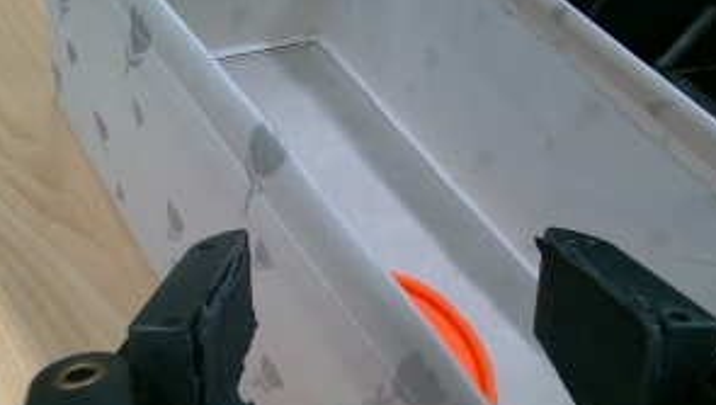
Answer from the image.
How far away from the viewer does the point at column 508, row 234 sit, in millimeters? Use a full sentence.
The camera sees the point at column 508, row 234 at a depth of 460 mm.
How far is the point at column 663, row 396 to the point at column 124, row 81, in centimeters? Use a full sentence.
The point at column 663, row 396 and the point at column 124, row 81 sit about 26.3 cm from each other.
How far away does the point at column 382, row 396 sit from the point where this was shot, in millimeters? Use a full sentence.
The camera is separated from the point at column 382, row 396 by 174 mm.
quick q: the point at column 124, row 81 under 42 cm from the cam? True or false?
true
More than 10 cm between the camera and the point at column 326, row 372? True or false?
true
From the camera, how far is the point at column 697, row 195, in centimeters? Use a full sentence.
The point at column 697, row 195 appears at a camera distance of 34.2 cm.
